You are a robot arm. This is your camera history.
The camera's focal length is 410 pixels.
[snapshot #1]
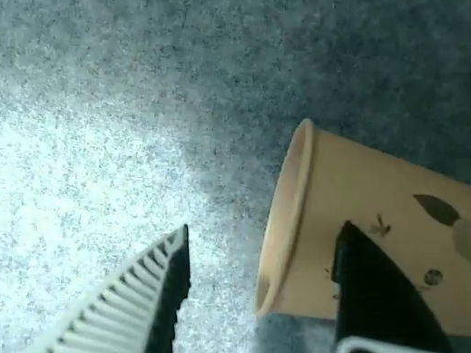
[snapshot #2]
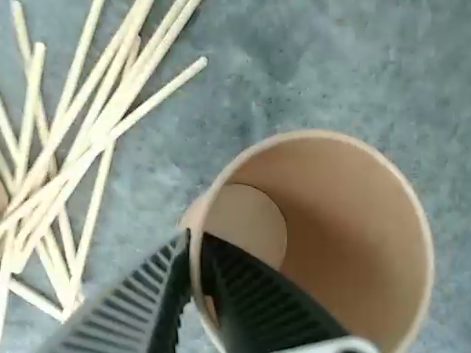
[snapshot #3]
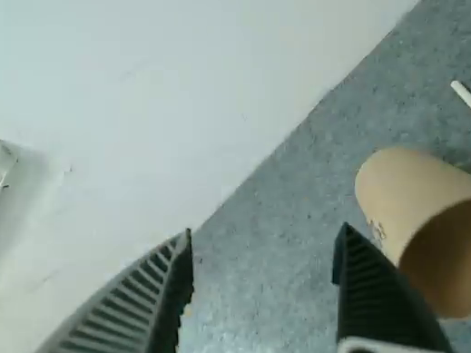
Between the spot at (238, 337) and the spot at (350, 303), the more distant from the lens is the spot at (238, 337).
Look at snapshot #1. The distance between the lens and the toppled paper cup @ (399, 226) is 140 millimetres.
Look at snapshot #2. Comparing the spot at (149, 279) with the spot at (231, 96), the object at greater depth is the spot at (231, 96).
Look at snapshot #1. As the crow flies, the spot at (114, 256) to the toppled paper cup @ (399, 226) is 147 millimetres.
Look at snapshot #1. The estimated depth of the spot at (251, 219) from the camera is 206 millimetres.
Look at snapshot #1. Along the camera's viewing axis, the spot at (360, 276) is 101 millimetres out.
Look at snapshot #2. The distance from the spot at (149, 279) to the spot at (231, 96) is 130 millimetres.
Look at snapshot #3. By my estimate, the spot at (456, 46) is 305 millimetres from the camera.
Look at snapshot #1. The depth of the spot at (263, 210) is 204 millimetres.
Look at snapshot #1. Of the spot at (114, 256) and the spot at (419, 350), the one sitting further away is the spot at (114, 256).
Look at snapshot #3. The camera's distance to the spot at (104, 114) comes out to 423 millimetres.
